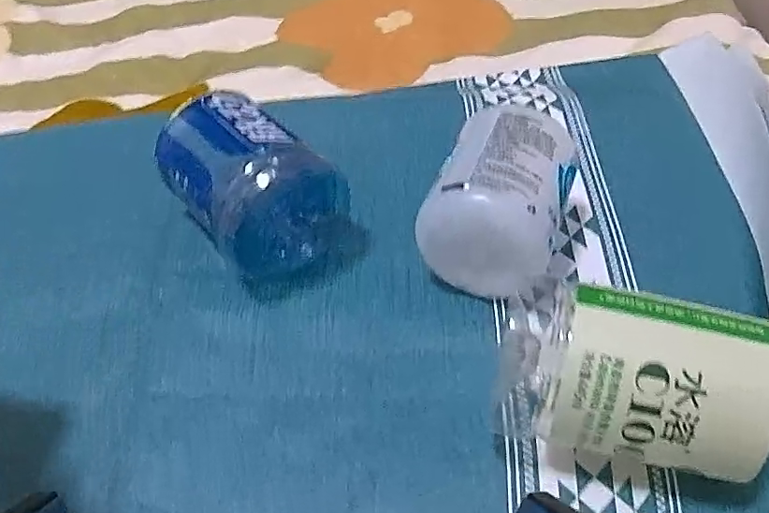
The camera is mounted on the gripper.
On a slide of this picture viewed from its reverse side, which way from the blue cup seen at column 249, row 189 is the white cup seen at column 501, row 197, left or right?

Left

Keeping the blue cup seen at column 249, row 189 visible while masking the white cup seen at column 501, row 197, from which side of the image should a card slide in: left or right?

Right

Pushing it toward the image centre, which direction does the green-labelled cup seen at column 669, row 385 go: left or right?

Left

